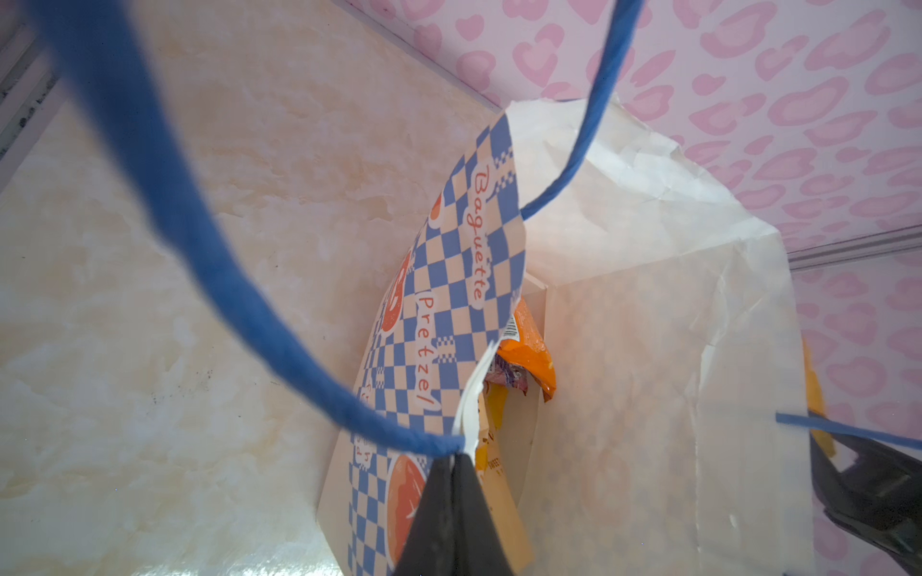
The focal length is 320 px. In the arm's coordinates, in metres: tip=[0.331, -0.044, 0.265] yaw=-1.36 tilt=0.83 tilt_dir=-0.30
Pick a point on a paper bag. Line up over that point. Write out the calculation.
Paper bag: at (645, 217)
Spot straight below the gripper: (409, 453)
Gap right in the picture ≈ 0.156 m
Gap up in the picture ≈ 0.117 m
Picture right, in the arm's axes = (cos(yaw), sin(yaw)) = (cos(-1.36), sin(-1.36)) = (0.209, -0.978)
Picture up, in the arm's axes = (-sin(yaw), cos(yaw)) = (0.978, 0.209)
Move = gap right · picture right + gap up · picture up = 0.156 · (0.209, -0.978) + 0.117 · (0.978, 0.209) = (0.147, -0.128) m
Goal = tip + move = (0.331, -0.044) + (0.147, -0.128) = (0.478, -0.172) m
Length of the move = √(0.147² + (-0.128)²) = 0.195 m
Lined up to begin with (within 0.02 m)? 0.195 ≥ 0.02, so no
